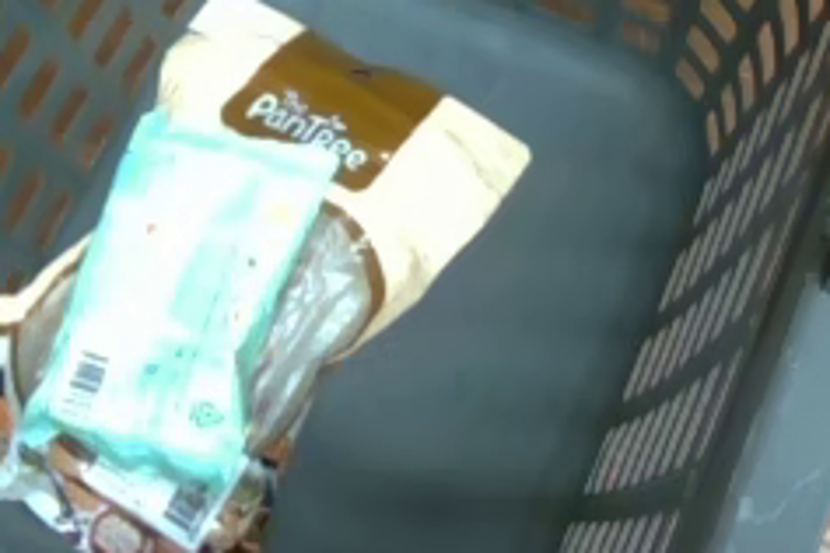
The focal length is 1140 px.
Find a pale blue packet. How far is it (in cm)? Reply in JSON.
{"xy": [218, 190], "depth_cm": 41.7}
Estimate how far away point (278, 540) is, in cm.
43.1
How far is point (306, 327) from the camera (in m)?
0.42
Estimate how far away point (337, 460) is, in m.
0.44
